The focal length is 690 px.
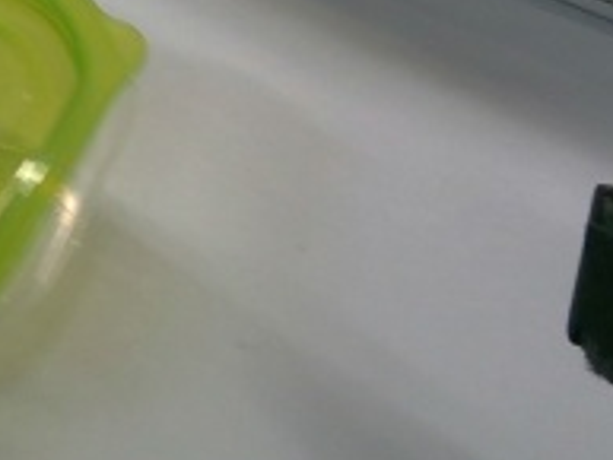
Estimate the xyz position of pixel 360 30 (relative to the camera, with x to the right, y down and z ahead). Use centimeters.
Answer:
(1.6, -6.1, 21.0)

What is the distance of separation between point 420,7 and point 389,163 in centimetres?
5.8

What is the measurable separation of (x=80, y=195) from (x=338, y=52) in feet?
0.283

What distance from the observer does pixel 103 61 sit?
12.6 centimetres

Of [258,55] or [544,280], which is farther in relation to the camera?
[258,55]

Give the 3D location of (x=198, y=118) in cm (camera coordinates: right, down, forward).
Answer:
(-3.1, -3.2, 19.5)

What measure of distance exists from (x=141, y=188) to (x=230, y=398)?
0.062 metres

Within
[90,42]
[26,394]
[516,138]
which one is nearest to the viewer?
[90,42]

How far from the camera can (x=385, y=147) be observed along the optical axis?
0.622 feet

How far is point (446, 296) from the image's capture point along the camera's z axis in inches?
6.67

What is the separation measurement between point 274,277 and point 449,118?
0.066 metres

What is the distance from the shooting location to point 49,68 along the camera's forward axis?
130mm

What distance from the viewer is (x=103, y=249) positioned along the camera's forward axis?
0.574 ft

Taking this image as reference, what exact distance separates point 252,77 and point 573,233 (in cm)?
9.3

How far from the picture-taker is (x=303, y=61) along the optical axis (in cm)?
20.4

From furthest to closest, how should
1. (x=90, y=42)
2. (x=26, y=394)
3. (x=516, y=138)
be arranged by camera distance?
(x=516, y=138)
(x=26, y=394)
(x=90, y=42)

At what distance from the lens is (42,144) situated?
121mm

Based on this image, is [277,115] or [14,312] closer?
[14,312]

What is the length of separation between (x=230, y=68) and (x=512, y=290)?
9.9cm

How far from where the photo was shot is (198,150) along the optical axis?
19.0cm

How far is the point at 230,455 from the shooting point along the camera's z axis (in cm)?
15.2

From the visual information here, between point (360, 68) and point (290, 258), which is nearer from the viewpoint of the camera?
point (290, 258)

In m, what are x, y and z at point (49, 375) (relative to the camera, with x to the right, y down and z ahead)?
(-0.061, 0.035, 0.159)
